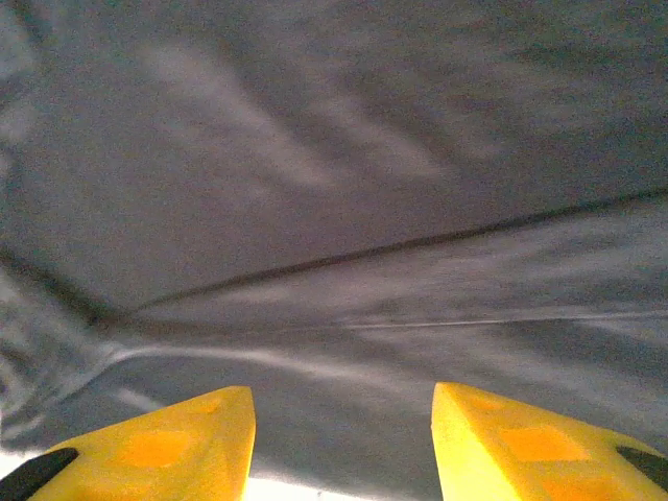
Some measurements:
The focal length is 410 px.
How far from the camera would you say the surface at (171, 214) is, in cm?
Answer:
27.9
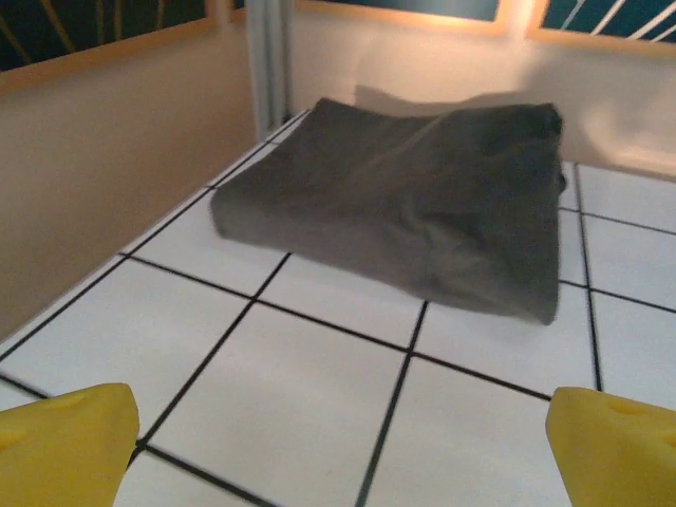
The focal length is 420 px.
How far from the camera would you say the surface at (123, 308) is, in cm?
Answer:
24.9
